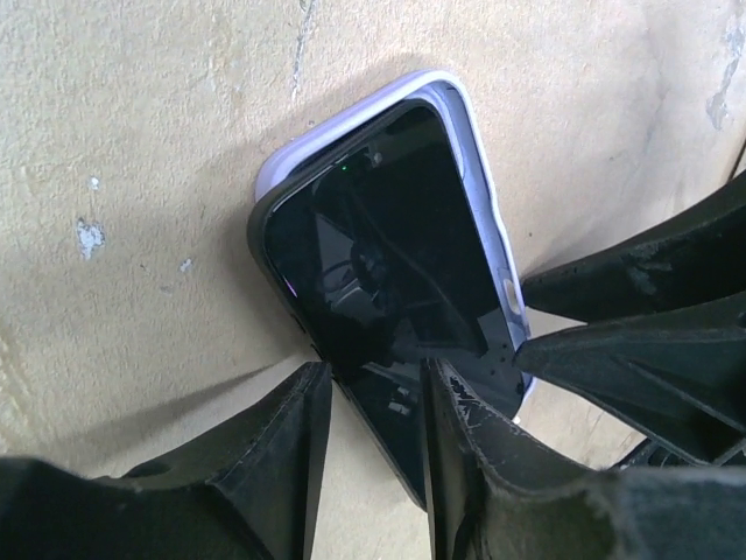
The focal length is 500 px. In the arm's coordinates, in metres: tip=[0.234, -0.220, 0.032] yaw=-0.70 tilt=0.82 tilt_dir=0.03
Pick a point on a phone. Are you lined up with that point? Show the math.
Phone: at (379, 245)
Going straight down, the gripper lands at: (356, 356)
Error right in the picture ≈ 0.009 m
Error up in the picture ≈ 0.035 m
Picture right, in the arm's axes = (cos(yaw), sin(yaw)) = (cos(-0.70), sin(-0.70)) = (0.765, -0.644)
Picture up, in the arm's axes = (-sin(yaw), cos(yaw)) = (0.644, 0.765)
Move = error right * picture right + error up * picture up = 0.009 * (0.765, -0.644) + 0.035 * (0.644, 0.765) = (0.029, 0.021) m
New position = tip + move = (0.234, -0.220) + (0.029, 0.021) = (0.263, -0.199) m
Distance to move = sqrt(0.029^2 + 0.021^2) = 0.036 m
Lined up (within 0.02 m)? 0.036 >= 0.02, so no
